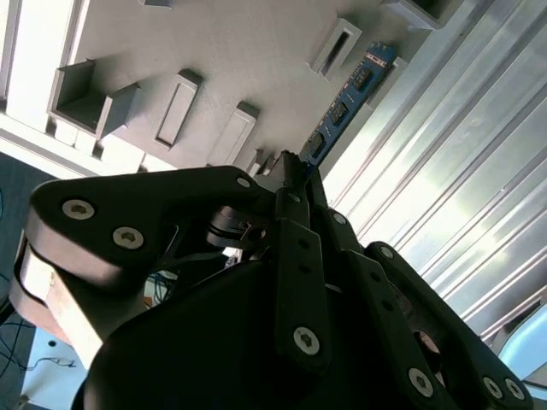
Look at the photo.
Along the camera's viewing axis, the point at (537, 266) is 0.320 m out.
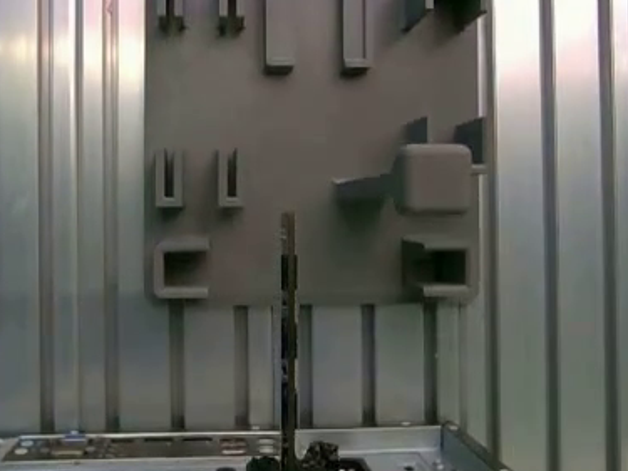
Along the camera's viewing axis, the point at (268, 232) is 0.404 m out.
